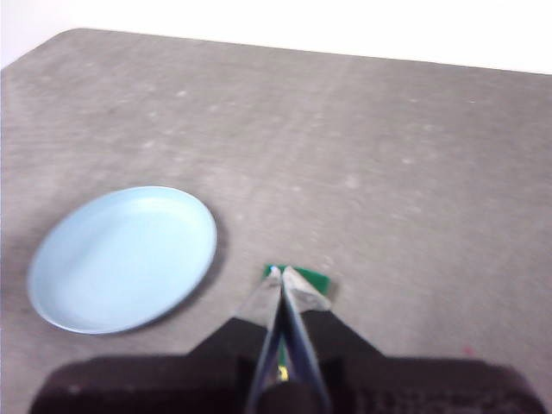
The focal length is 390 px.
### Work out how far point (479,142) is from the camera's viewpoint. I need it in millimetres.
549 millimeters.

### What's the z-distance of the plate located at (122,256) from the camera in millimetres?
I'd estimate 454 millimeters.

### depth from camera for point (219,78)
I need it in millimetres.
Around 724 millimeters.

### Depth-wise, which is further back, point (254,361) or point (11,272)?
Point (11,272) is deeper.

